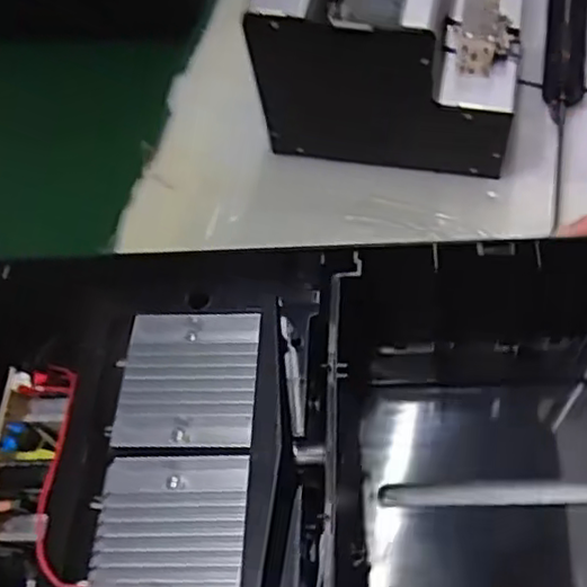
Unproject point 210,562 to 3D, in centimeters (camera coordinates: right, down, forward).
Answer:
(-3.6, 12.0, 33.3)

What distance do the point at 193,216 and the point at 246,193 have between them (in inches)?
1.74

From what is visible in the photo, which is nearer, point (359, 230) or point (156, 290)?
point (156, 290)

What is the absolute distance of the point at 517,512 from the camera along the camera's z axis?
15.89 inches

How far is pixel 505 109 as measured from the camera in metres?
0.465

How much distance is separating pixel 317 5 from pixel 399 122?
0.102 metres

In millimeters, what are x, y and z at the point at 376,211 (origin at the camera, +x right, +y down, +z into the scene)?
(62, -62, 527)

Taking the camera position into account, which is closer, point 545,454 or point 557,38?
point 545,454

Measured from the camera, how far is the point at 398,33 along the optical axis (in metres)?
0.421

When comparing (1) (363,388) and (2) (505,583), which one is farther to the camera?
(1) (363,388)

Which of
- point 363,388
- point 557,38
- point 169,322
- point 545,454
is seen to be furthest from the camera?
point 557,38

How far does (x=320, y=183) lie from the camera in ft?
1.803

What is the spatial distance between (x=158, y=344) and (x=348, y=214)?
0.213 meters

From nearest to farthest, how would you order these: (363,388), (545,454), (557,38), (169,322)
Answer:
(169,322), (363,388), (545,454), (557,38)

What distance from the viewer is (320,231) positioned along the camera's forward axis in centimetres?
53.0

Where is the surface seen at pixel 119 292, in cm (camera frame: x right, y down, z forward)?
(-9.1, -0.1, 39.2)

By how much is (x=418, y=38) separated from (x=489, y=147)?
0.351ft

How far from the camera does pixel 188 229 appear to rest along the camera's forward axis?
54.0 centimetres

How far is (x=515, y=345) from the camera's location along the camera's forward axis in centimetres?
43.3

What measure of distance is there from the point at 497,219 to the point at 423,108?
99mm

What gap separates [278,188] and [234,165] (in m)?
0.041

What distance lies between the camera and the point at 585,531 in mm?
391

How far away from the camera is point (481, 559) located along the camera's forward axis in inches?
15.57
